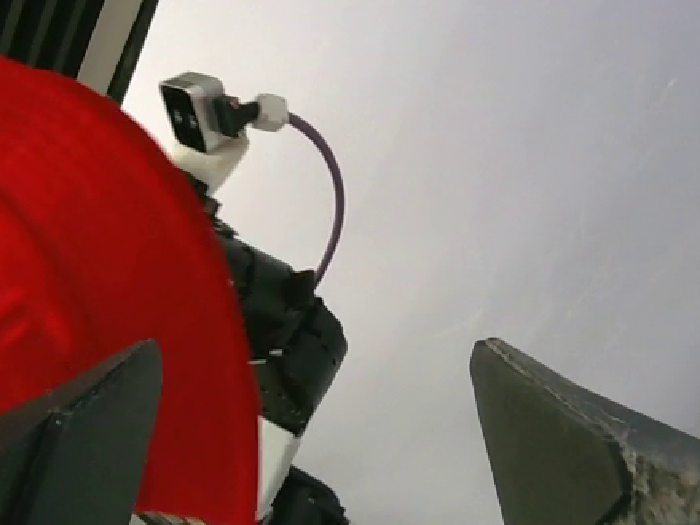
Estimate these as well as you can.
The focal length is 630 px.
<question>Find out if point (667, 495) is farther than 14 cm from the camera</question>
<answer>No</answer>
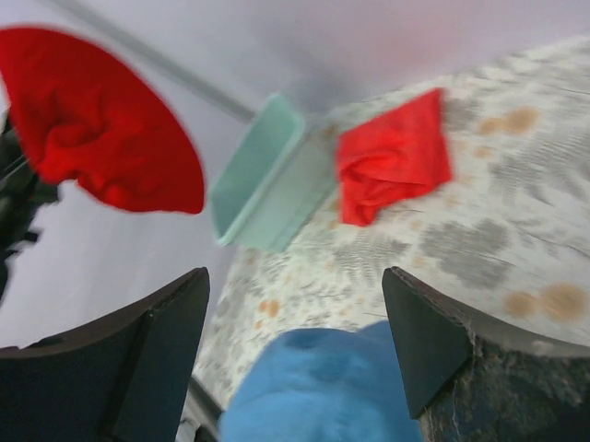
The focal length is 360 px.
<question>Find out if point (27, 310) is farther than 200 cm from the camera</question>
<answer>No</answer>
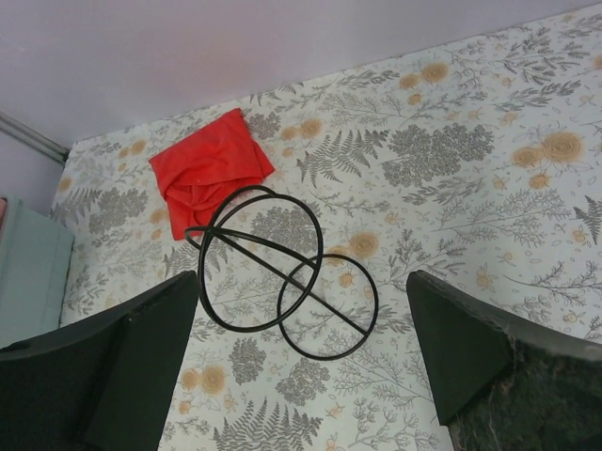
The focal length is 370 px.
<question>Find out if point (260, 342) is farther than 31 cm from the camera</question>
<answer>Yes</answer>
